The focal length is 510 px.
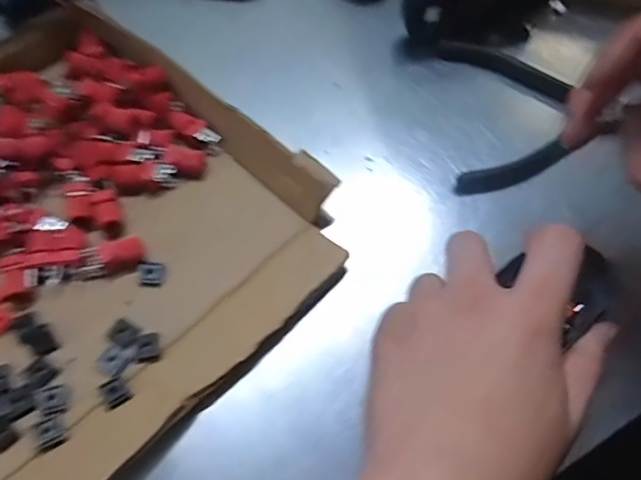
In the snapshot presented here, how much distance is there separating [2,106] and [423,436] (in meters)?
0.32

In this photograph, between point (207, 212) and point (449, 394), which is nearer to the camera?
point (449, 394)

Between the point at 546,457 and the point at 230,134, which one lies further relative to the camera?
the point at 230,134

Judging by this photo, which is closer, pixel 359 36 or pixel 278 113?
pixel 359 36

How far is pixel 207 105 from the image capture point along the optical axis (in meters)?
0.32

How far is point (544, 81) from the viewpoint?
1.201 feet

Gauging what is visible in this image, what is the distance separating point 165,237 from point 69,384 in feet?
0.30

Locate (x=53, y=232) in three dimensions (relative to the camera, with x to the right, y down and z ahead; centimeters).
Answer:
(-15.0, -0.4, 28.7)

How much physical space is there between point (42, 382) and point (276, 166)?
16.8 centimetres

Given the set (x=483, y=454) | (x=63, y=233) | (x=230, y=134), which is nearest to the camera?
(x=483, y=454)

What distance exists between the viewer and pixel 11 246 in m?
0.28

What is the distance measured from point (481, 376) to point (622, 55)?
14.0cm

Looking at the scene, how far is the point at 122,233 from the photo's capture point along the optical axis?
295mm

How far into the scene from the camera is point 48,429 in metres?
0.24

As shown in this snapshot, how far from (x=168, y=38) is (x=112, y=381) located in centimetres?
31.8

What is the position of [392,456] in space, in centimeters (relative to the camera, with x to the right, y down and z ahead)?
(2.8, 8.4, 19.8)

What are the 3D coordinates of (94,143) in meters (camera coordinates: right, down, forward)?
(-0.138, -0.059, 0.311)

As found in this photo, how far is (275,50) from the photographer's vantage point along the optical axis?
1.481 feet

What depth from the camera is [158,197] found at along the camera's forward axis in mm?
309

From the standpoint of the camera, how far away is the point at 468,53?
37.4 centimetres

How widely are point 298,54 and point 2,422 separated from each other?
1.150 ft

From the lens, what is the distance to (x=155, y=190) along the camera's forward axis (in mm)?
311

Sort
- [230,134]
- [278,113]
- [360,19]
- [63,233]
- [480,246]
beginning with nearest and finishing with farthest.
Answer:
[480,246] < [63,233] < [230,134] < [360,19] < [278,113]
